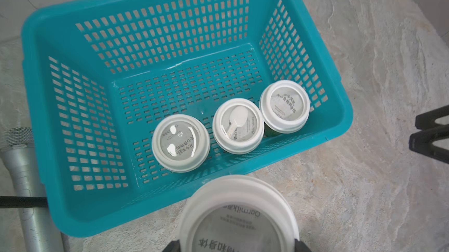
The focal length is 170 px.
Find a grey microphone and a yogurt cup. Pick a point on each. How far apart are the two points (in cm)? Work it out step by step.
Grey microphone: pixel (40, 231), depth ≈ 22.6 cm
Yogurt cup: pixel (180, 137), depth ≈ 21.6 cm
Offset in the image plane ≈ 21.8 cm
Depth offset = 22.6 - 21.6 = 1.0 cm
Total distance = √(offset in the image plane² + depth offset²) = √(21.8² + 1.0²) = 21.8 cm
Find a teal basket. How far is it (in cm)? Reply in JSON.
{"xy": [135, 56], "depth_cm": 28.0}
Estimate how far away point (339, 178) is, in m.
0.30
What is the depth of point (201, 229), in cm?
8.7
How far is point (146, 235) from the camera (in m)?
0.26
